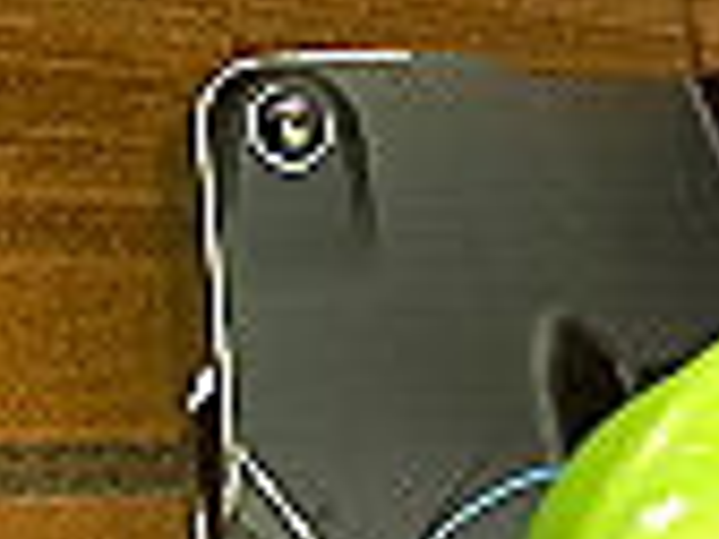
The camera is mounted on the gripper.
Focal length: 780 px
### Looking at this photo, what's the depth of the spot at pixel [483, 166]? Roughly is fine. Reply in plain English.
The spot at pixel [483, 166] has a depth from the camera of 52 cm.

### Estimate, in the real 3D scene, the distance from the spot at pixel [363, 372] to the spot at pixel [483, 166]. Roughly is fine. Reply in plain English.
The spot at pixel [363, 372] and the spot at pixel [483, 166] sit about 17 cm from each other.

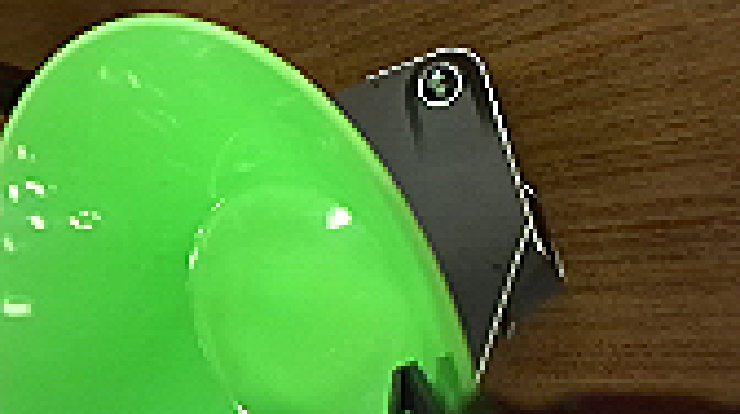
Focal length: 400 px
### Looking at this photo, what's the depth of the spot at pixel [455, 103]? Roughly is fine. Reply in plain English.
The spot at pixel [455, 103] has a depth from the camera of 48 cm.

### Estimate, in the real 3D scene, the distance from the spot at pixel [464, 37] to the bright green bowl seen at [209, 244]. Roughly is fine. Reply in plain English.
The spot at pixel [464, 37] and the bright green bowl seen at [209, 244] sit about 69 cm from each other.

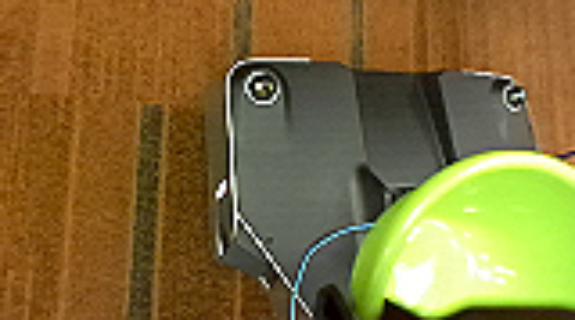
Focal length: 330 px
### Looking at this photo, what's the depth of the spot at pixel [415, 70]? Roughly is fine. Reply in plain English.
The spot at pixel [415, 70] has a depth from the camera of 98 cm.

### Estimate, in the real 3D scene, the distance from the spot at pixel [235, 257] to the spot at pixel [429, 134]. Roughly is fine. Reply in plain English.
The spot at pixel [235, 257] and the spot at pixel [429, 134] sit about 41 cm from each other.

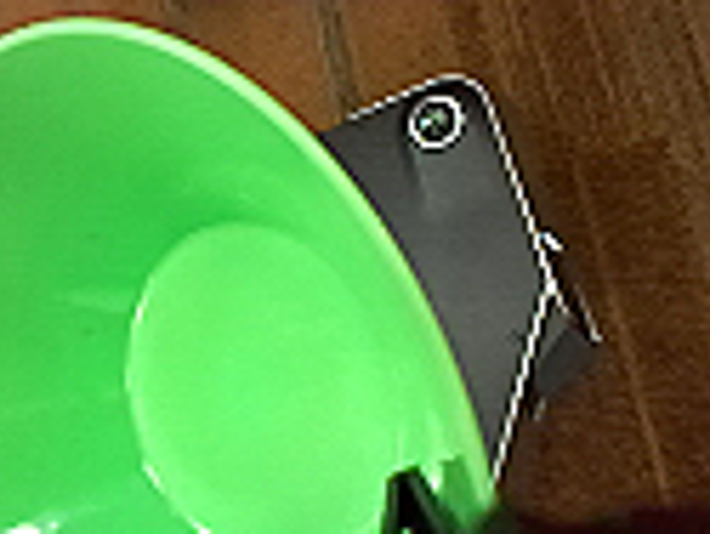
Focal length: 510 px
### Looking at this photo, what's the depth of the spot at pixel [542, 480]? Roughly is fine. Reply in plain English.
The spot at pixel [542, 480] has a depth from the camera of 73 cm.

### Estimate, in the real 3D scene, the distance from the spot at pixel [531, 133] to the spot at pixel [59, 411]. Roughly is fine. Reply in plain English.
The spot at pixel [531, 133] and the spot at pixel [59, 411] sit about 72 cm from each other.

